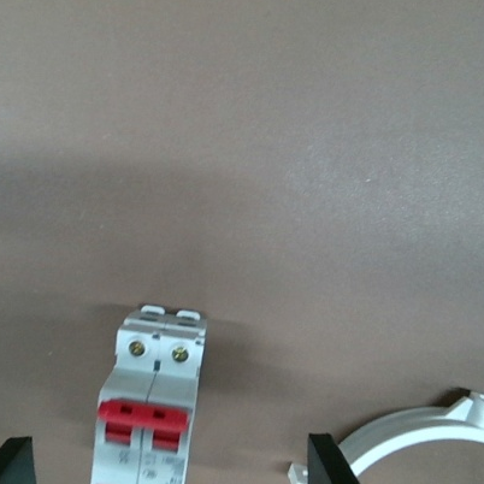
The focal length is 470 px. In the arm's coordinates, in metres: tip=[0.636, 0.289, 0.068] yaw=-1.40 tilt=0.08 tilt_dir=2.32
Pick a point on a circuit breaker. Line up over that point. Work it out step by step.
Circuit breaker: at (151, 408)
Going straight down, the gripper lands at: (172, 436)
Offset right in the picture ≈ -0.008 m
Offset up in the picture ≈ 0.011 m
Picture right, in the arm's axes = (cos(yaw), sin(yaw)) = (cos(-1.40), sin(-1.40)) = (0.170, -0.985)
Picture up, in the arm's axes = (-sin(yaw), cos(yaw)) = (0.985, 0.170)
Move = offset right × picture right + offset up × picture up = -0.008 × (0.170, -0.985) + 0.011 × (0.985, 0.170) = (0.009, 0.010) m
Goal = tip + move = (0.636, 0.289) + (0.009, 0.010) = (0.645, 0.299) m
Length of the move = √(0.009² + 0.010²) = 0.013 m
Lined up to begin with (within 0.02 m)? 0.013 < 0.02, so yes
